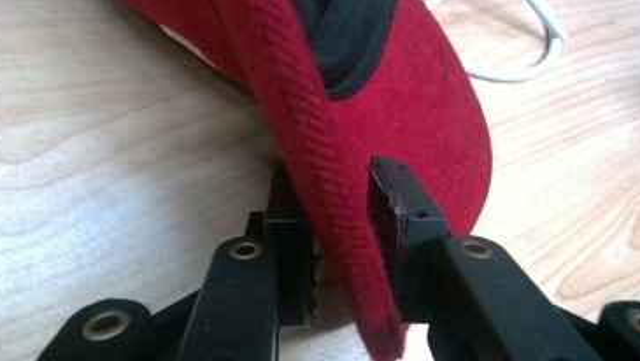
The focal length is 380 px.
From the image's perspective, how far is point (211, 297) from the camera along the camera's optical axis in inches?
2.38

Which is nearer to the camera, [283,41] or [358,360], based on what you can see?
[283,41]

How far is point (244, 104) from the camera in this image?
158 millimetres

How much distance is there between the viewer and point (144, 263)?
0.119 meters

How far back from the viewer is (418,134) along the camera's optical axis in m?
0.169

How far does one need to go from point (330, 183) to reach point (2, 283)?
4.03 inches

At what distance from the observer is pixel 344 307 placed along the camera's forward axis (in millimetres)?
132

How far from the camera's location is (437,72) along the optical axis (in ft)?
0.620

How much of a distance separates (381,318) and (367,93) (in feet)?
0.356

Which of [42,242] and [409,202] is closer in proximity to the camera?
[409,202]

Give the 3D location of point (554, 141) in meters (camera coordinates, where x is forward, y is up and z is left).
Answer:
(0.206, 0.021, -0.124)

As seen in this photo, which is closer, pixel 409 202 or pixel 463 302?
pixel 463 302

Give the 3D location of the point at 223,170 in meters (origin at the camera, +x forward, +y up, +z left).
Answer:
(0.142, 0.004, 0.036)

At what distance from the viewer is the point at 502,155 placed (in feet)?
0.621

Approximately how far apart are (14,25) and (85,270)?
104mm

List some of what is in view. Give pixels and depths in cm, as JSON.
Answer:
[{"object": "red brim", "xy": [421, 100], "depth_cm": 17.8}]

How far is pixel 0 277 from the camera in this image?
0.345ft

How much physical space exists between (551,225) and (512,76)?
8.9 centimetres
